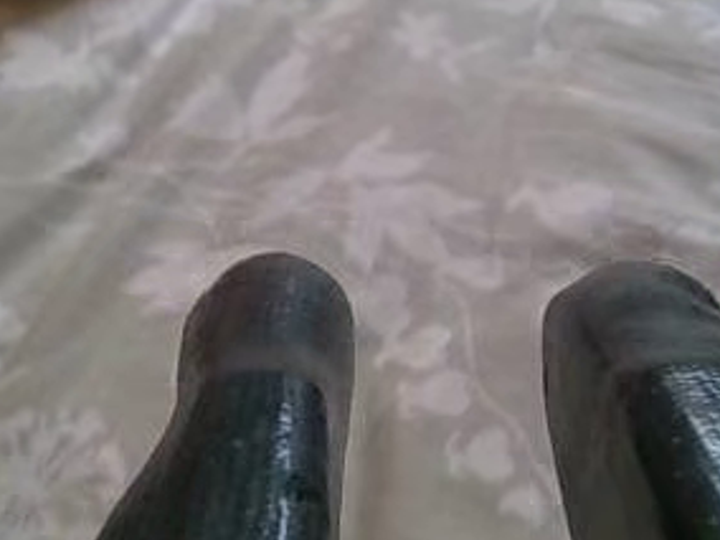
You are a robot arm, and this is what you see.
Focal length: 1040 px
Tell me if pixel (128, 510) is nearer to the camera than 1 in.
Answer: no
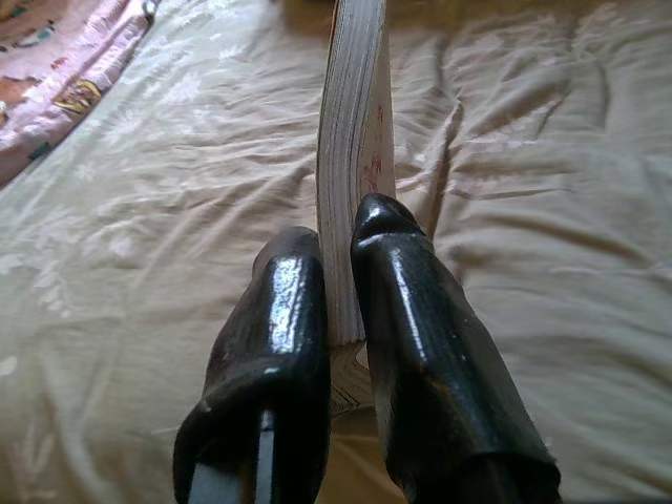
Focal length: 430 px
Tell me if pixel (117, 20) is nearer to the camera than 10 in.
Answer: no
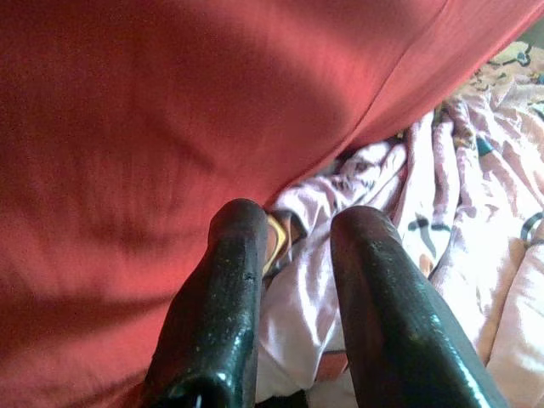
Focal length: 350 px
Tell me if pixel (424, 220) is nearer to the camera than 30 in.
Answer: yes
